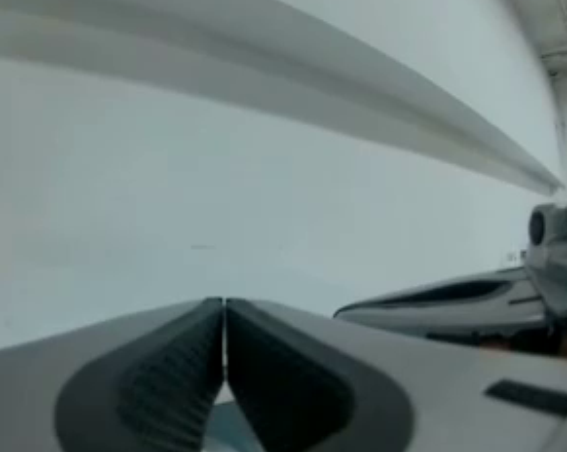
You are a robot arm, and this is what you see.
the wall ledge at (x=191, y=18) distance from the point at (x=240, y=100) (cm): 19.4
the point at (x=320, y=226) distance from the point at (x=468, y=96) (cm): 75.2
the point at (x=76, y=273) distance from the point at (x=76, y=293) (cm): 3.2
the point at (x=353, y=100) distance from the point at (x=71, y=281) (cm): 77.9
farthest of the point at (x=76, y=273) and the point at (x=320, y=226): point at (x=320, y=226)
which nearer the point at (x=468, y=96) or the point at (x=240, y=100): point at (x=240, y=100)
